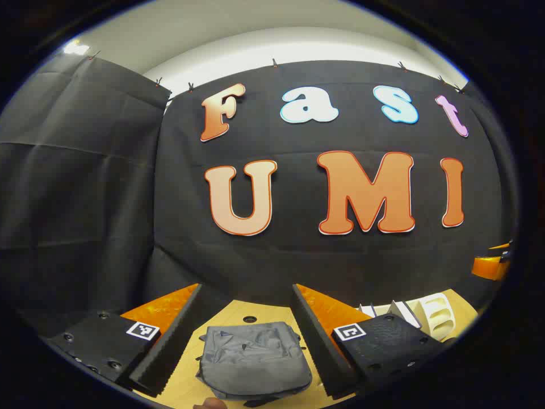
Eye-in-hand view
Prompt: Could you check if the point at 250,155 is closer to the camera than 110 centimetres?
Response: yep

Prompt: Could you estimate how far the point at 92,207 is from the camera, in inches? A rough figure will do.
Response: It's 19 inches away.

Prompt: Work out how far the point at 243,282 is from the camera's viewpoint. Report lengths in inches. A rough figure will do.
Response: Roughly 28 inches from the viewpoint.

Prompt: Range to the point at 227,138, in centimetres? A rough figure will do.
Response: Estimated at 71 centimetres.

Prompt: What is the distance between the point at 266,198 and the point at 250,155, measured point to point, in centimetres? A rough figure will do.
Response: Approximately 20 centimetres.

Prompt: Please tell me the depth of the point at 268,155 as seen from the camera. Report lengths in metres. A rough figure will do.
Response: The camera is 0.66 metres from the point at 268,155.

